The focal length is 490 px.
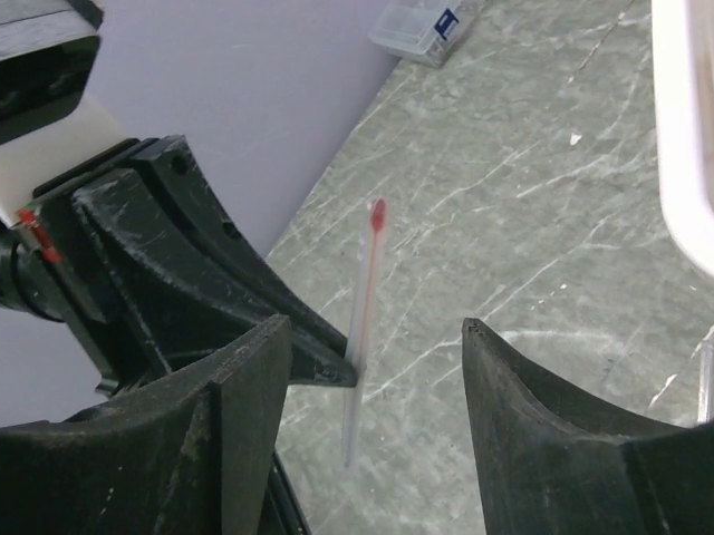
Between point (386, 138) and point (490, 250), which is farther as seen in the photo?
point (386, 138)

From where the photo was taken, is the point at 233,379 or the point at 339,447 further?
the point at 339,447

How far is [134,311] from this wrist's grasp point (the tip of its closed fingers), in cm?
10.0

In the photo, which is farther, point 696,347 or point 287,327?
point 696,347

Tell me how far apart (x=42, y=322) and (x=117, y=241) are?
1.905ft

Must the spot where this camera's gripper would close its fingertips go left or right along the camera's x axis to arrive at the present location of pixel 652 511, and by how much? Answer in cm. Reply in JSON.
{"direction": "right", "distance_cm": 2.2}

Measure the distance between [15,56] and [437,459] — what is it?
367 millimetres

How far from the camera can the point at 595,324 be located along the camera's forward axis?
13.27 inches

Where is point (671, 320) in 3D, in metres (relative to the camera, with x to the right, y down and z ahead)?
(0.207, 0.035, 0.302)

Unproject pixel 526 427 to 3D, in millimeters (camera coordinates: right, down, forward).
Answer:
(26, 25, 74)

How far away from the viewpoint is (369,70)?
26.63 inches

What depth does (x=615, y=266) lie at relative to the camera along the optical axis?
0.341 metres

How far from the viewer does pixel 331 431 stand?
1.600 feet

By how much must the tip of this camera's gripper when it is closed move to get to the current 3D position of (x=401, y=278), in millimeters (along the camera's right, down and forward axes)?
(40, -7, 348)

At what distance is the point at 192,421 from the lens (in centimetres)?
7.9

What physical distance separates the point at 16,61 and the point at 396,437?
37.8cm

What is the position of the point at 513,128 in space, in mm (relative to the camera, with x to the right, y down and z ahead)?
(153, -135, 460)

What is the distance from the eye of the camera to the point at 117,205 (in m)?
0.173

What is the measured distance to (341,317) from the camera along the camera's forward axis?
0.542 m

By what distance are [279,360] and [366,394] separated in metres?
0.354

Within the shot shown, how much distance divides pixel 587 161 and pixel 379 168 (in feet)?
0.860

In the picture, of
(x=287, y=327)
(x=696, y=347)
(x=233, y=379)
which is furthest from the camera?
(x=696, y=347)

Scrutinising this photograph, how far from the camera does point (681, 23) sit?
0.178 m

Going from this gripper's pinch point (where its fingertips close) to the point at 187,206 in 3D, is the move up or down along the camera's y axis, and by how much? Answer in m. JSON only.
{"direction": "up", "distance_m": 0.042}

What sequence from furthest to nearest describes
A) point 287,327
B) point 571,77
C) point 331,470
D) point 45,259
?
point 331,470
point 571,77
point 45,259
point 287,327

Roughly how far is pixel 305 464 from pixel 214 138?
1.336 feet

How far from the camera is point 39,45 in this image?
143 mm
